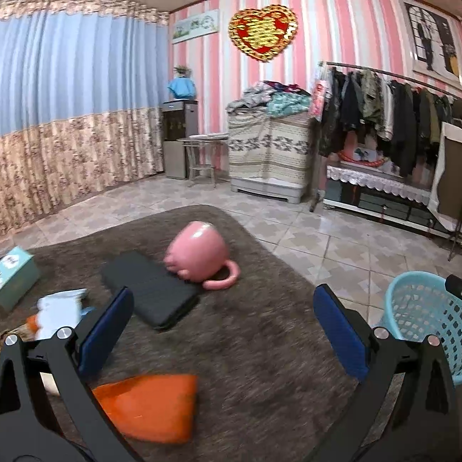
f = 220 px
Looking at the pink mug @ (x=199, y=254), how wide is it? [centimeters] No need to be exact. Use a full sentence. A gripper closing on the pink mug @ (x=199, y=254) needs an opening of about 10 centimeters.
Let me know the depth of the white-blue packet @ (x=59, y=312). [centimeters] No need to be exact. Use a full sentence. Relative to the camera, the white-blue packet @ (x=59, y=312) sits at a depth of 18 centimeters.
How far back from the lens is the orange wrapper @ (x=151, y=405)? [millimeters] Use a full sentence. The orange wrapper @ (x=151, y=405) has a depth from the camera of 132 millimeters.
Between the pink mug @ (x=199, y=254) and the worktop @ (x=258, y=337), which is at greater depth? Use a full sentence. Of the pink mug @ (x=199, y=254) and the worktop @ (x=258, y=337), the more distant from the viewpoint is the pink mug.
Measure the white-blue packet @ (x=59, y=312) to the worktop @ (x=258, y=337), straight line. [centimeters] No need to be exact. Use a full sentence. The distance of the white-blue packet @ (x=59, y=312) from the worktop @ (x=258, y=337) is about 23 centimeters.
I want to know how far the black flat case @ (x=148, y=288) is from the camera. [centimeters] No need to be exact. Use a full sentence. From the lens, the black flat case @ (x=148, y=288) is about 28 centimeters away.
